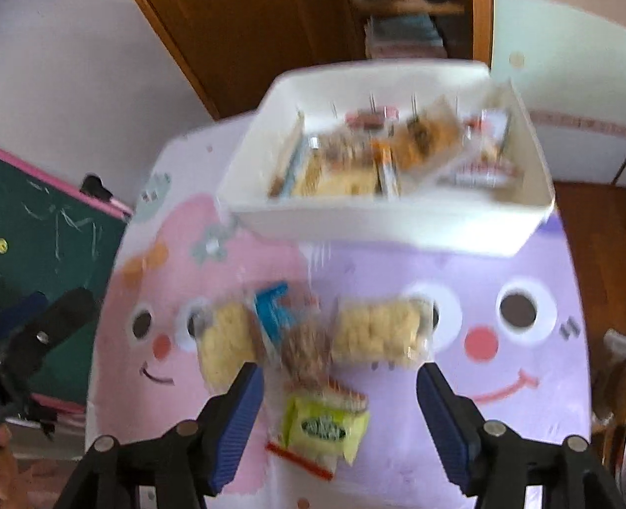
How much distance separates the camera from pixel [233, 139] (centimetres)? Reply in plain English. The camera sees pixel [233, 139] at a depth of 49.9 cm.
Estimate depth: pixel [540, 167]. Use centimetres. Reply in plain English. The camera sees pixel [540, 167] at a depth of 20.6 cm.
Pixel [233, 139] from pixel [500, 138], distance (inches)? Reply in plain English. Between pixel [233, 139] and pixel [500, 138], the distance is 16.5 in.
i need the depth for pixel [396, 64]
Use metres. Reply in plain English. Pixel [396, 64] has a depth from the camera of 0.333 m.
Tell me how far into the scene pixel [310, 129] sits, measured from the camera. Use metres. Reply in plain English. Relative to the camera, pixel [310, 129] sits at a depth of 0.439 m.
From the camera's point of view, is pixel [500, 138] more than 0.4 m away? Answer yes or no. no
